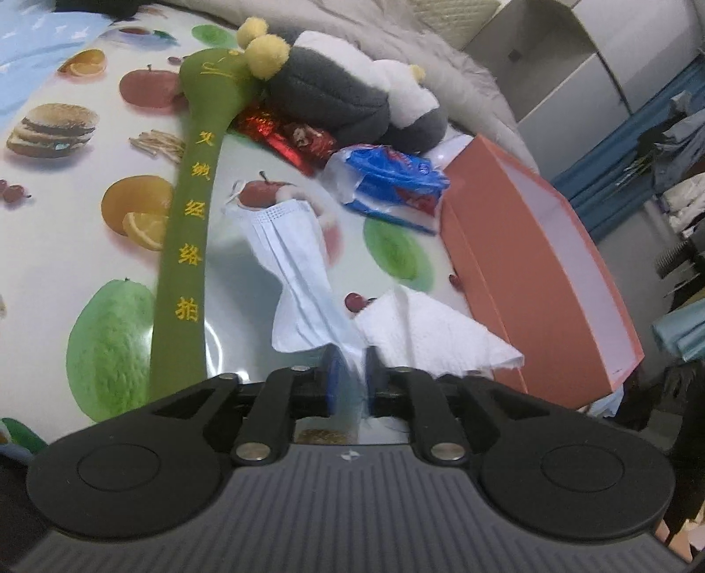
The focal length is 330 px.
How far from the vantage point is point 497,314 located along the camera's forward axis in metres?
0.33

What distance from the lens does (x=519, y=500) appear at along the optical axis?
0.137 feet

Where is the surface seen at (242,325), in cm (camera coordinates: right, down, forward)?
(-7.5, 3.3, 21.5)

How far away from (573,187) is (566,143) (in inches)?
14.75

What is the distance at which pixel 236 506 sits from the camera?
0.141 feet

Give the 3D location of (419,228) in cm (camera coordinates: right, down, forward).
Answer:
(8.2, -5.8, 39.2)

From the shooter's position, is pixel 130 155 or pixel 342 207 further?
pixel 342 207

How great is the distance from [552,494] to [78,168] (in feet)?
1.06

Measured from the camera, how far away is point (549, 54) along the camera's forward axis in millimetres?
1486

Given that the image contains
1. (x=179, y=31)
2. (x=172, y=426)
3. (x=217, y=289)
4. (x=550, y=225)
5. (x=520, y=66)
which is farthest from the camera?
(x=520, y=66)

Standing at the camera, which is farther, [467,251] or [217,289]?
[467,251]

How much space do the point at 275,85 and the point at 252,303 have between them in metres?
0.23

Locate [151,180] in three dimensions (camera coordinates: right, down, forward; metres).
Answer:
(-0.164, -0.079, 0.225)

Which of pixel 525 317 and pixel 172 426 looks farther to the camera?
pixel 525 317

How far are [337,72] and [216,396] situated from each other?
13.06 inches

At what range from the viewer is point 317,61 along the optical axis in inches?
11.34

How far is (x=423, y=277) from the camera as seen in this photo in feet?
1.14

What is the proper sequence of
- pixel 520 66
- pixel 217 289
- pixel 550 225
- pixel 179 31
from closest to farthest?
pixel 217 289 < pixel 179 31 < pixel 550 225 < pixel 520 66

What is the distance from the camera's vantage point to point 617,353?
16.51 inches

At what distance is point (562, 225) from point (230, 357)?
24.06 inches

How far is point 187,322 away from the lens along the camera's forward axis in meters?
0.17

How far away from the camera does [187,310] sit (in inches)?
6.79

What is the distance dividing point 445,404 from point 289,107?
1.079 ft
